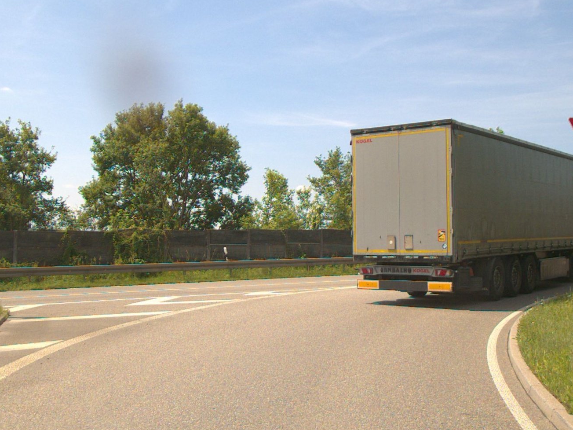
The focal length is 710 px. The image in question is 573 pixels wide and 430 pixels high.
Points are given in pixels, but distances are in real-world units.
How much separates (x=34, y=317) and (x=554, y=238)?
593 inches

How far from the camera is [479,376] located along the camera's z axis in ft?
25.9

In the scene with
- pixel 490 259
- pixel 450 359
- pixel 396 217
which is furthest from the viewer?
pixel 490 259

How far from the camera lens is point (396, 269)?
16.2 meters

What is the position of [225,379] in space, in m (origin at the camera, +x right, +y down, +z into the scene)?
(-0.65, 1.67, 7.53)

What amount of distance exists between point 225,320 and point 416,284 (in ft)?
15.5

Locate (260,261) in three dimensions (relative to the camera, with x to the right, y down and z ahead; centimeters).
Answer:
(-112, 189, 3031)

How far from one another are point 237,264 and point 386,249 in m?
14.2

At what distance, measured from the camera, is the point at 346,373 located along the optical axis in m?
7.92

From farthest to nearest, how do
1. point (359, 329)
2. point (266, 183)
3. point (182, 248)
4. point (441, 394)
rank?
point (266, 183)
point (182, 248)
point (359, 329)
point (441, 394)

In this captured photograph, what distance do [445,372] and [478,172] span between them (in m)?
9.10

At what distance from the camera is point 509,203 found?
18.2 metres

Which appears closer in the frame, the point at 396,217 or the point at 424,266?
the point at 396,217

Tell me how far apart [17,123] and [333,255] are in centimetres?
1887

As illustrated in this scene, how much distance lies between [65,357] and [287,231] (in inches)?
957

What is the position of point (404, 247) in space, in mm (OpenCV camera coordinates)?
(2609, 685, 15809)

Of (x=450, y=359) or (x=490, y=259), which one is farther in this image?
(x=490, y=259)

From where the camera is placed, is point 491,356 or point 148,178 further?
point 148,178

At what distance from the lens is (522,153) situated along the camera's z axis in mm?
19279

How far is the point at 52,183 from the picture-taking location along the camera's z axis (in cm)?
3945

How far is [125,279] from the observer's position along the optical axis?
2738 cm

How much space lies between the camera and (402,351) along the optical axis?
31.3 ft

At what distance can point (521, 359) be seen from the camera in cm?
857
